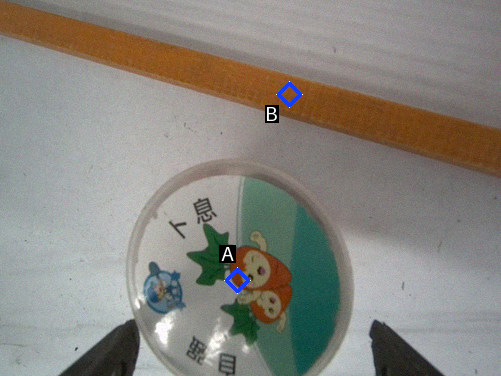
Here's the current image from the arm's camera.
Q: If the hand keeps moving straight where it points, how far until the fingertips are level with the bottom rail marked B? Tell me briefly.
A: Around 94 millimeters to go.
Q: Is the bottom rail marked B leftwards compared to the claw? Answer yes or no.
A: No
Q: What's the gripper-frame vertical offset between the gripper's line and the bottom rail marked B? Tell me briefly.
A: 77 millimeters up in the wrist view.
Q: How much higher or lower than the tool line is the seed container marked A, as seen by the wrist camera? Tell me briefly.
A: It's 26 millimeters up.
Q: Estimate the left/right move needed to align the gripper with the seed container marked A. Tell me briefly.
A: Looks like 6 millimeters to the left.
